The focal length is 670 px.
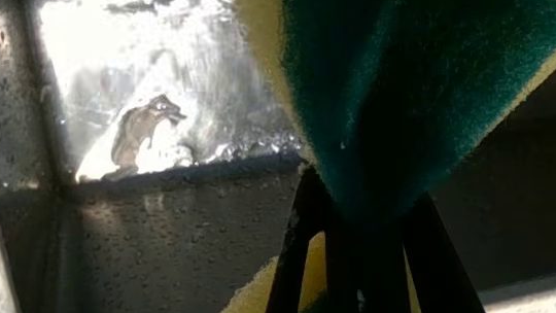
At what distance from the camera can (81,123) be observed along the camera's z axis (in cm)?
46.5

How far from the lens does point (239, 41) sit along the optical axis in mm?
488

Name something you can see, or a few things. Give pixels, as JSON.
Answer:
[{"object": "sponge", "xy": [401, 55]}]

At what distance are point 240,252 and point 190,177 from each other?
0.359 feet

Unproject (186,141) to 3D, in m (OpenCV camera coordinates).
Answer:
(-0.068, -0.010, 0.494)

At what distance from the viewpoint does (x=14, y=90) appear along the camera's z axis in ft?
1.173

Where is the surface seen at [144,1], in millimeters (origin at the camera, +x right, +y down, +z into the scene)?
(-91, -103, 458)

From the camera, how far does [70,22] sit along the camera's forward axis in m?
0.445

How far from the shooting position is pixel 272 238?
422 mm

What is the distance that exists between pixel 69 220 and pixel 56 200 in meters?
0.021

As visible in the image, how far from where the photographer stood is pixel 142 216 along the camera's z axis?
45.4 centimetres

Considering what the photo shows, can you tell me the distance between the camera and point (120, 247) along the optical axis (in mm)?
418

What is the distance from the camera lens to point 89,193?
0.478 m
